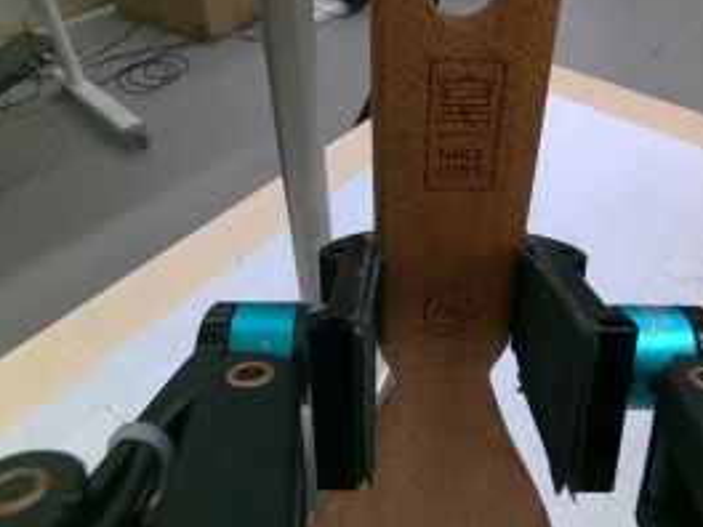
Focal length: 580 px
Prompt: Could you estimate how far the surface at (384, 30) is from the camera?
Response: Roughly 7.9 cm from the viewpoint.

Prompt: I need to know if the surface at (267, 339) is closer than 5 cm to the camera.
Response: Nope.

Prompt: Need depth of the wooden spatula @ (472, 147) from the camera.
Response: The wooden spatula @ (472, 147) sits about 8.6 cm away.

Prompt: Can you tell how much farther the camera is from the surface at (251, 270) than from the surface at (195, 509)?
Response: The surface at (251, 270) sits 41.2 cm further back.

Prompt: What's the distance to the surface at (11, 182) from the camera position?
Response: I'd say 162.0 cm.

Prompt: What distance is the surface at (587, 62) from the camera at?
Response: It's 207.7 cm away.

